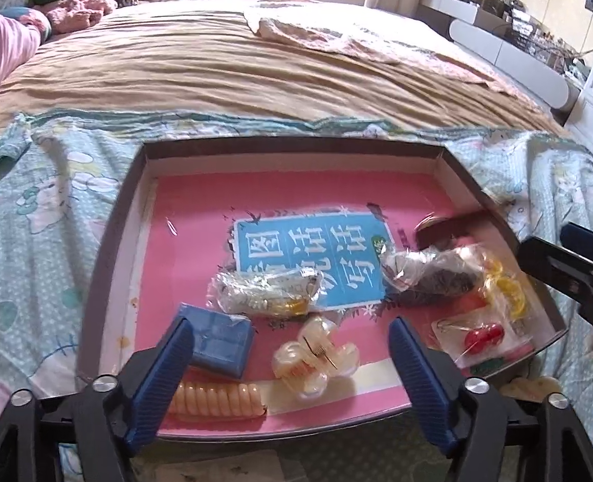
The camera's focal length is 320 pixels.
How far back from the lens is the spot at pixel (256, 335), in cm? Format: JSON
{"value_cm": 17.8}
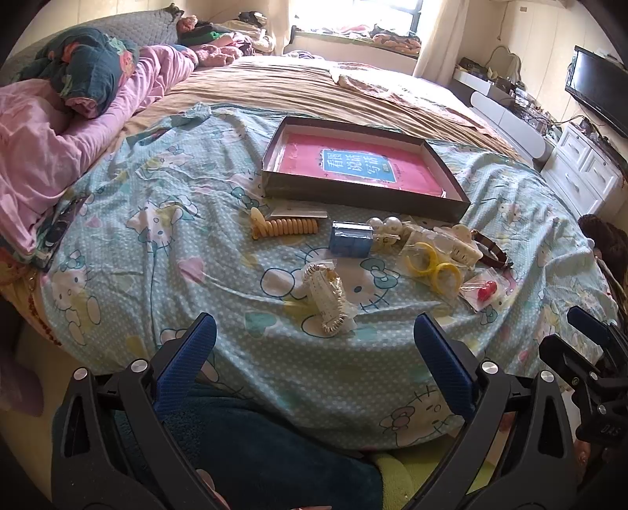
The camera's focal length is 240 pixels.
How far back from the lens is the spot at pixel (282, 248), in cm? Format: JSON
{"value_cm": 25.3}
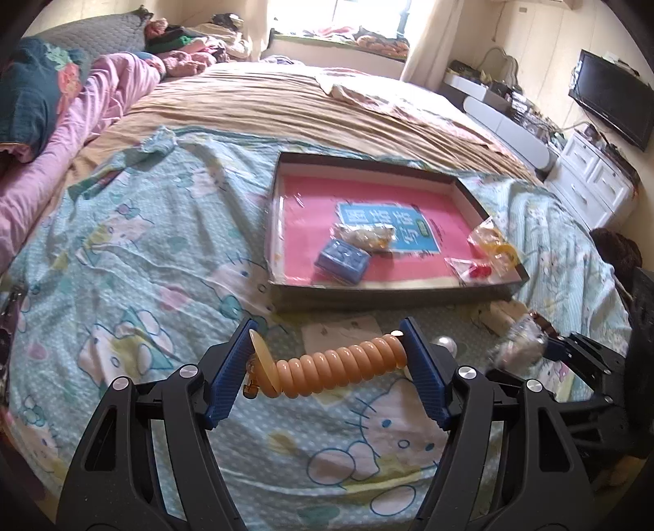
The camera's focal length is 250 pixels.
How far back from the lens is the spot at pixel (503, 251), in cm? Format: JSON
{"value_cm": 26.5}
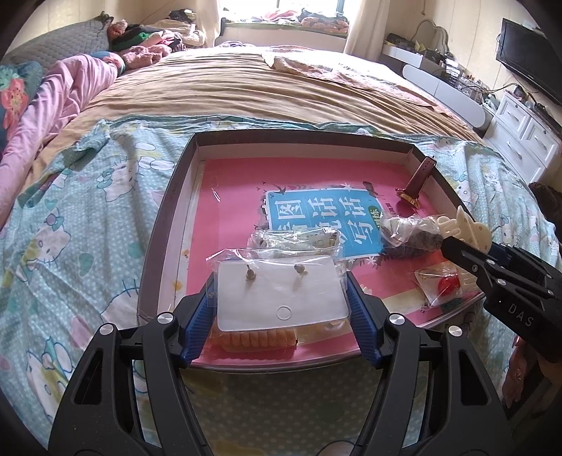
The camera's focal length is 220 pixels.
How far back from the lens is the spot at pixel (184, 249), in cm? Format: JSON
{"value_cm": 16.3}
